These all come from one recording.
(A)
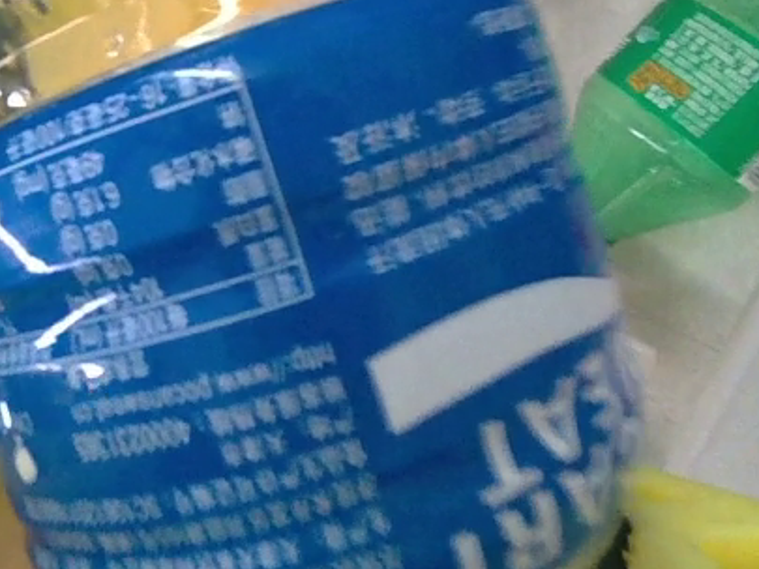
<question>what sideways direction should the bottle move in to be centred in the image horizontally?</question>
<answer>left</answer>
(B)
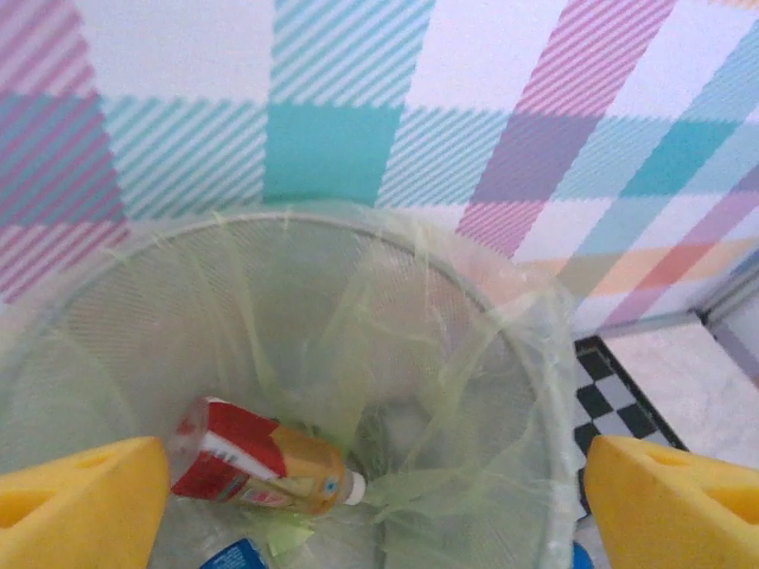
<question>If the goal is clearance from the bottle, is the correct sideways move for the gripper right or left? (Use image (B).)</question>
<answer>right</answer>
